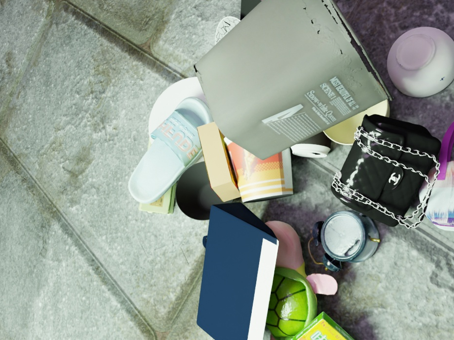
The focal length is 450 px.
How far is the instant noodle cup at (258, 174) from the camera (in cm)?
82.9
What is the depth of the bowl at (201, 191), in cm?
91.4
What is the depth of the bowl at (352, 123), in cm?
76.0
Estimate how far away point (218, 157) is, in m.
0.836
